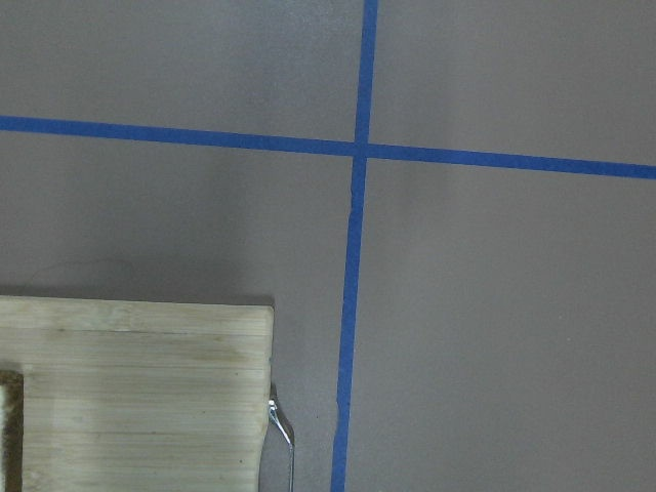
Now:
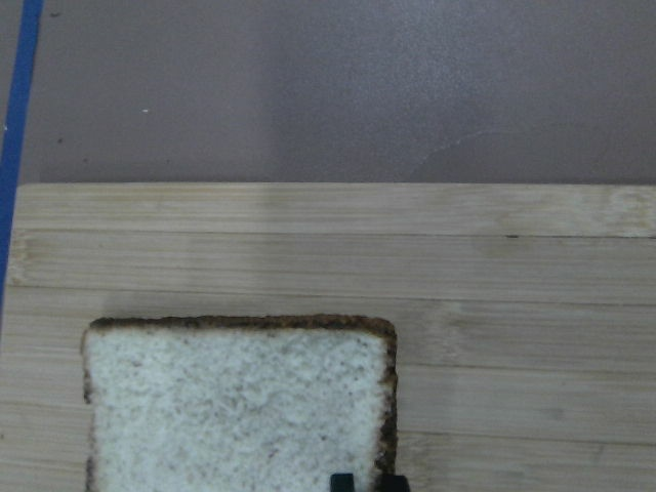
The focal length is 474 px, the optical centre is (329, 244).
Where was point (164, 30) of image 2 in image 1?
out of view
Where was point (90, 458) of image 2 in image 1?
out of view
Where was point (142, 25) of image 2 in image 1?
out of view
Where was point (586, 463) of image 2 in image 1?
[91, 442]
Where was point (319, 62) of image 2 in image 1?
out of view
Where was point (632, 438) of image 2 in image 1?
[114, 429]
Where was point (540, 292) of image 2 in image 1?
[74, 359]
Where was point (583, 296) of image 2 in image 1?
[95, 361]
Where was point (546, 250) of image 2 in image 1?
[78, 337]
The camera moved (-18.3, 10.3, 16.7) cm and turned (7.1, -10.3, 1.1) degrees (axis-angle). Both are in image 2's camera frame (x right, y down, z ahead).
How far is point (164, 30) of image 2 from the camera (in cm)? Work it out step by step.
In image 1: out of view, so can't triangulate
Depth by eye ≈ 21.3 cm
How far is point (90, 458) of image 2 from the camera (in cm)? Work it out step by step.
In image 1: out of view, so can't triangulate
Depth by eye ≈ 16.1 cm
